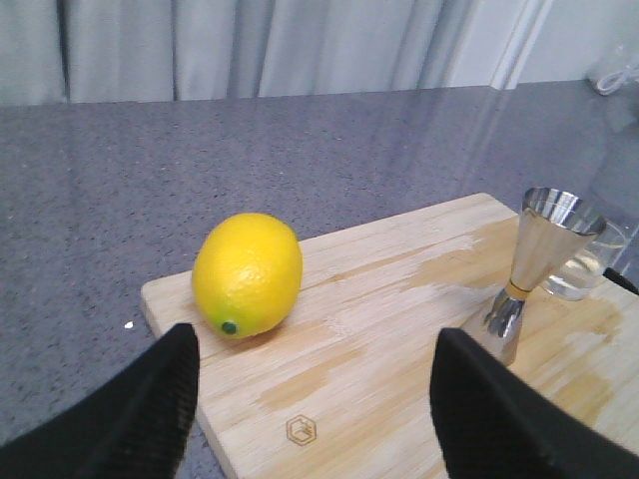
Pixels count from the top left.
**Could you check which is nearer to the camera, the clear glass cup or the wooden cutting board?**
the wooden cutting board

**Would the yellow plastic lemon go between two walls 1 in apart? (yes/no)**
no

